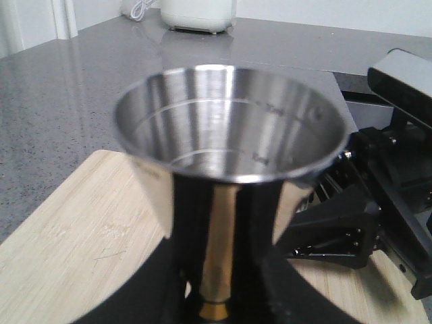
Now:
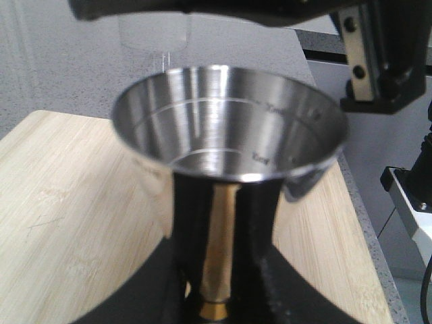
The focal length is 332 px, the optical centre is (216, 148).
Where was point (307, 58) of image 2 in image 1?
[345, 99]
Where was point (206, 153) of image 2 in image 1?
moved
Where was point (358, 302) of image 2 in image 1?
out of view
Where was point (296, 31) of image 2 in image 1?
[334, 73]
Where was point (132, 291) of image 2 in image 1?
on the gripper
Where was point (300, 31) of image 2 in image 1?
[337, 73]
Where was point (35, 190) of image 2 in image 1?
[99, 224]
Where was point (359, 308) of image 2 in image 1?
out of view
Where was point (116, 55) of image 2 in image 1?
hidden
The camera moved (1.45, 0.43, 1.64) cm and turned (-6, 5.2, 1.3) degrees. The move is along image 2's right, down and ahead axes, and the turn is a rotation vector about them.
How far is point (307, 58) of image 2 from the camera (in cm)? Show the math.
Same point in image 1: (345, 99)
Lens distortion: small
Corrected for the turn = (345, 99) rotated by (6, -5.2, -1.3) degrees = (312, 62)
Shift in x = 312 - 307 = 5 px, too small to triangulate
Estimated depth: about 74.8 cm
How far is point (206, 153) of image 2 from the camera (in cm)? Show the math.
Same point in image 1: it moved, so can't triangulate
Estimated depth: about 15.1 cm
